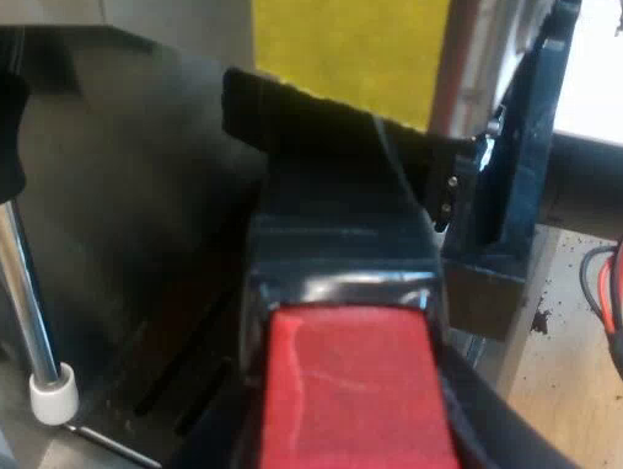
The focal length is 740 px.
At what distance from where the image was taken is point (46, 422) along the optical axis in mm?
225

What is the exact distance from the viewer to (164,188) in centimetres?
26.4

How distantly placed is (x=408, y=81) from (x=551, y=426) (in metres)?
0.277

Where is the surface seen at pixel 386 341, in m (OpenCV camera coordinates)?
(0.010, 0.014, 0.095)

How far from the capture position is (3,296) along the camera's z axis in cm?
20.3

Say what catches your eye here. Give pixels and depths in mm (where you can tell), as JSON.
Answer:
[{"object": "handle", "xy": [336, 239]}, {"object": "pale bench", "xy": [557, 390], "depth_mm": 345}]

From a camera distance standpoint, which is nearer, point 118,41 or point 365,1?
point 365,1

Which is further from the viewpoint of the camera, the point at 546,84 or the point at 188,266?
the point at 188,266

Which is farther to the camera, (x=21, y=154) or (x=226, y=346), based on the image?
(x=226, y=346)

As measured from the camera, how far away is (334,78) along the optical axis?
0.320 ft

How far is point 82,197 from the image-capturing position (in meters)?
0.220

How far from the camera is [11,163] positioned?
17.0 centimetres

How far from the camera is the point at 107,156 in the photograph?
224 mm

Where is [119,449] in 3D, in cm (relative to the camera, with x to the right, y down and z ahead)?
(-6.4, 7.2, 25.0)

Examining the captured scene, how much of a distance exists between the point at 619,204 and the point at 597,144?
0.82 inches

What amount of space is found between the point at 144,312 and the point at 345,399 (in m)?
0.208

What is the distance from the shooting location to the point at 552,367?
35.4 cm

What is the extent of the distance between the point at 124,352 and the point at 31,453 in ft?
0.155
